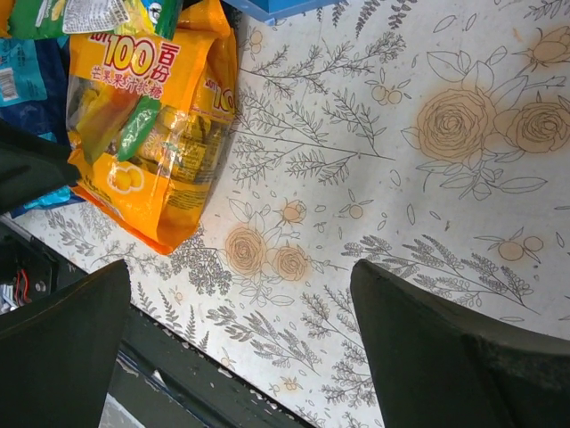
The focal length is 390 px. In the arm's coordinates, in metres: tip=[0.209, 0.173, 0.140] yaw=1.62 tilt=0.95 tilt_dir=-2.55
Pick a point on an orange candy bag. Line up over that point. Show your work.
Orange candy bag: pixel (148, 191)
Going straight down, the gripper lands at: (359, 227)
Error right in the image ≈ -0.139 m
Error up in the image ≈ 0.024 m
Image right, in the arm's axes = (cos(yaw), sin(yaw)) = (cos(1.62), sin(1.62)) = (-0.049, 0.999)
Image up, in the arm's axes = (-sin(yaw), cos(yaw)) = (-0.999, -0.049)
Move = error right × image right + error up × image up = -0.139 × (-0.049, 0.999) + 0.024 × (-0.999, -0.049) = (-0.017, -0.140) m
New position = tip + move = (0.209, 0.173) + (-0.017, -0.140) = (0.192, 0.033) m
Length of the move = √((-0.017)² + (-0.140)²) = 0.141 m
Lined up to begin with (within 0.02 m)? 0.141 ≥ 0.02, so no
